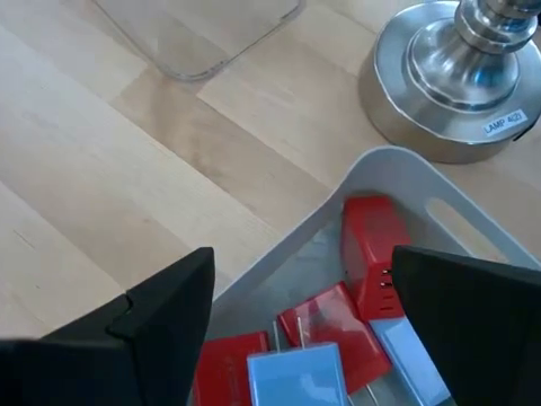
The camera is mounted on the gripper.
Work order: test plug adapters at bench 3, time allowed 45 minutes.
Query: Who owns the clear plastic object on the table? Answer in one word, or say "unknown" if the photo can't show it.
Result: Unknown
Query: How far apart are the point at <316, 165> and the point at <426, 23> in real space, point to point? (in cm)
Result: 13.3
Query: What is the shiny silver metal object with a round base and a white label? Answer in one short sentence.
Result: It is the base of a lamp.
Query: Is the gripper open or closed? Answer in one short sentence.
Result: The gripper is open.
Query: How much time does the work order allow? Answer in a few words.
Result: 45 minutes
